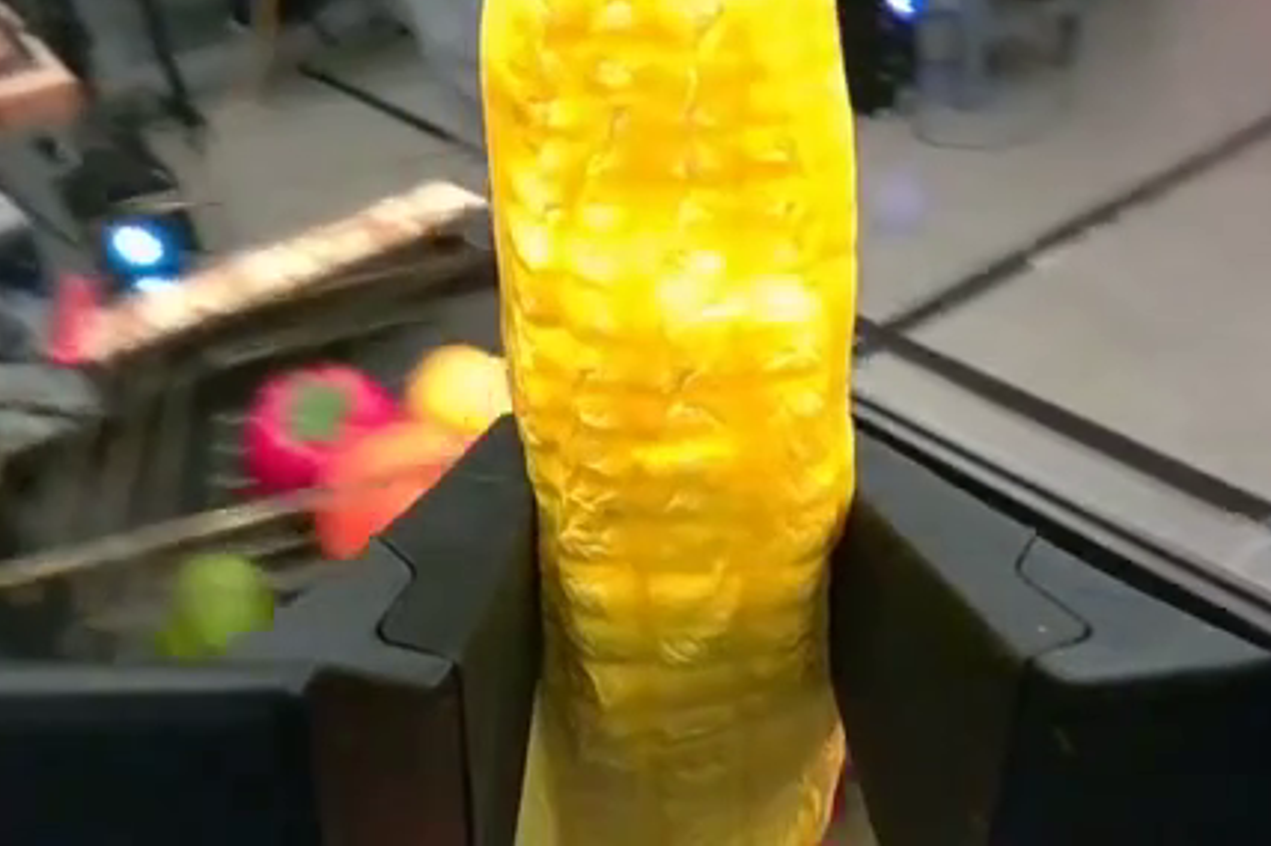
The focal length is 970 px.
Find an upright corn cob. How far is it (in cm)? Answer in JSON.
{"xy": [671, 284], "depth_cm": 7.8}
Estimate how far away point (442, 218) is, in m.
0.714
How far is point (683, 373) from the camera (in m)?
0.078
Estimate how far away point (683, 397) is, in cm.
7.9
